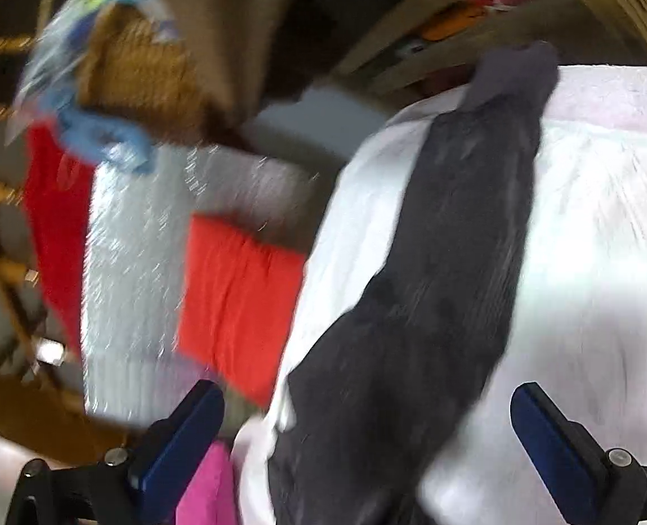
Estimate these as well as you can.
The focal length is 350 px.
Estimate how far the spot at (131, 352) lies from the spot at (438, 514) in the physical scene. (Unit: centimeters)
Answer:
It comes to 105.6cm.
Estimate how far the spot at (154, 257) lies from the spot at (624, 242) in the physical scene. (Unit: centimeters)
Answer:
It comes to 101.3cm.
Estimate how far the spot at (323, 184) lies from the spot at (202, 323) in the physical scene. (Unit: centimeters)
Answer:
It comes to 50.5cm.
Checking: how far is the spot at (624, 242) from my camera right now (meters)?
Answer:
The spot at (624, 242) sits about 0.122m away.
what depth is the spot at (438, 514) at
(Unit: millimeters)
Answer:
184mm or so.
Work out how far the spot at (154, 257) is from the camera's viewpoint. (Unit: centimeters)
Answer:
Approximately 91.2cm.
